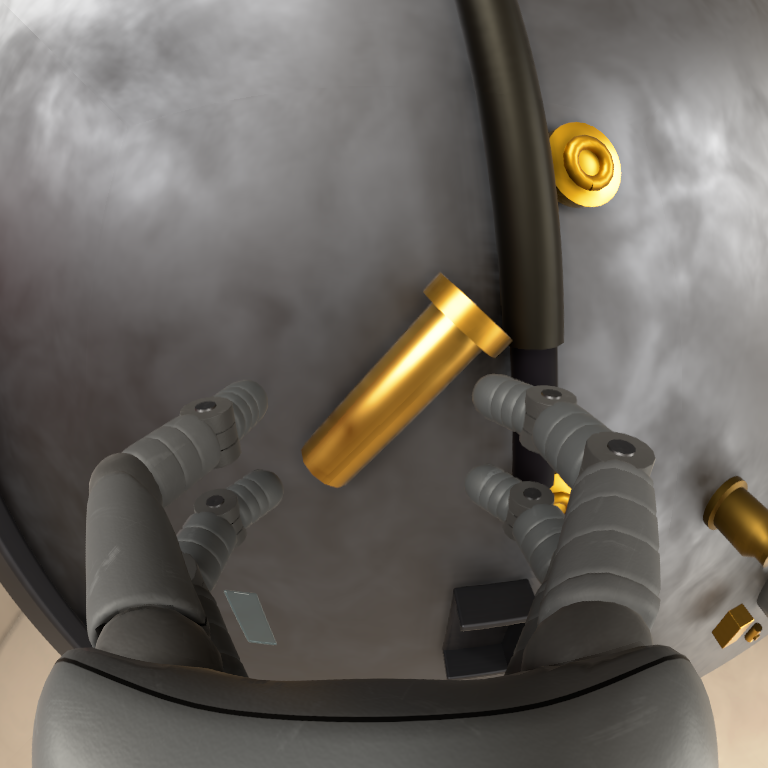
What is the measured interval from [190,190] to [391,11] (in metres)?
0.126

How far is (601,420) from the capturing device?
0.622 ft

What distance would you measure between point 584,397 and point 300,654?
0.303m

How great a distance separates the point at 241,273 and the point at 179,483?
0.107 metres

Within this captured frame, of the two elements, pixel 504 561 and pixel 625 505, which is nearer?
pixel 625 505

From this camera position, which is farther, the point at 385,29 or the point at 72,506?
the point at 72,506

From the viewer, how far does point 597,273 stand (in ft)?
0.526

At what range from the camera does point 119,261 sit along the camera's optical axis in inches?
5.96

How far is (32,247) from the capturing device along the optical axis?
143mm

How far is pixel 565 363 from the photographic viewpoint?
0.581 feet

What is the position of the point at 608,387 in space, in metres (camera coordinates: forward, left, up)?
(0.183, -0.122, -0.002)

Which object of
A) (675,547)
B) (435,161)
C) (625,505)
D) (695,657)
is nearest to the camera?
(625,505)

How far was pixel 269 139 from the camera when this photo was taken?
0.136 metres

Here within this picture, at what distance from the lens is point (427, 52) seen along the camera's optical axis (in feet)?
0.402

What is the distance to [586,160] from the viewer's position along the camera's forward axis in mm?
129

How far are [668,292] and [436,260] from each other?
13.3 centimetres

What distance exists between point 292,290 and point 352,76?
0.102m

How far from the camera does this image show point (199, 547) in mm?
96

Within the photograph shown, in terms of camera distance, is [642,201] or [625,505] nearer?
[625,505]

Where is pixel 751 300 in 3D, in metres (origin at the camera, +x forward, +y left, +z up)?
(0.164, -0.244, 0.056)

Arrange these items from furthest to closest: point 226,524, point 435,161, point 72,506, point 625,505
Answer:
point 72,506 > point 435,161 > point 226,524 > point 625,505

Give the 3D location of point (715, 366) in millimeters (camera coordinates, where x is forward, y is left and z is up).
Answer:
(180, -215, 11)

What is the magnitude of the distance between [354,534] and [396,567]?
4.0cm
